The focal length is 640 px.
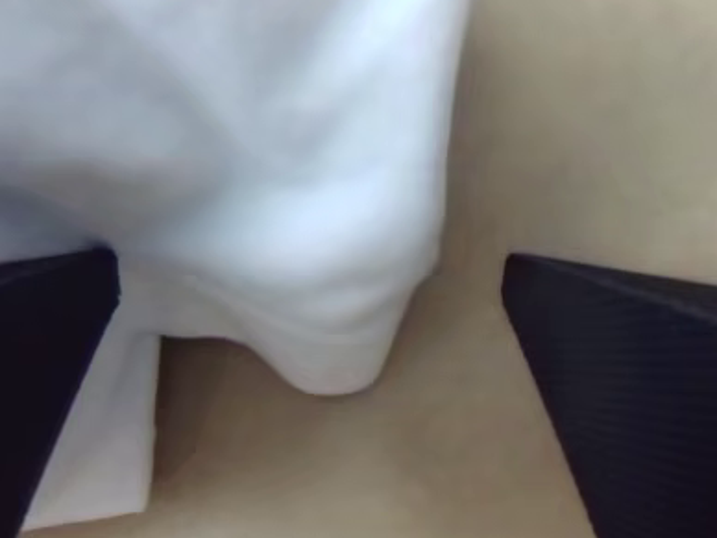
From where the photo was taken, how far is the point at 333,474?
0.442 ft

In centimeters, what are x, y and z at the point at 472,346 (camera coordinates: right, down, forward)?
(2.4, 1.7, 13.1)

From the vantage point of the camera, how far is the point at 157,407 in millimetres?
147

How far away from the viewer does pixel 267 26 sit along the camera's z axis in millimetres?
77

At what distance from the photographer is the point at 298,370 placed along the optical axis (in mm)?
117

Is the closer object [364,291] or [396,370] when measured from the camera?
[364,291]

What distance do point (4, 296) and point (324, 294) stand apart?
43mm

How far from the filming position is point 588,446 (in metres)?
0.088

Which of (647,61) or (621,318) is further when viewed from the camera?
(647,61)

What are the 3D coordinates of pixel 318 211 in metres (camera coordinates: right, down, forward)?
(-0.005, -0.008, 0.086)

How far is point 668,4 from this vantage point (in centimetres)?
12.8

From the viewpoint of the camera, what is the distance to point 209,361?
0.145 m

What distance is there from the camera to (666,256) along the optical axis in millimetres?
123

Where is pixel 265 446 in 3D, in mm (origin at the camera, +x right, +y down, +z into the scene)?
(-20, 41, 139)

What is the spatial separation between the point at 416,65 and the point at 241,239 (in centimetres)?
3.4

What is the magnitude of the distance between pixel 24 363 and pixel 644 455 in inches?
3.17

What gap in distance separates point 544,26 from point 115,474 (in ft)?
0.447

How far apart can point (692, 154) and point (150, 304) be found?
114mm

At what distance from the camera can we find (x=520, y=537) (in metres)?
0.124

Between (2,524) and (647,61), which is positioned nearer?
(2,524)

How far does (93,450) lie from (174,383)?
1.28 inches
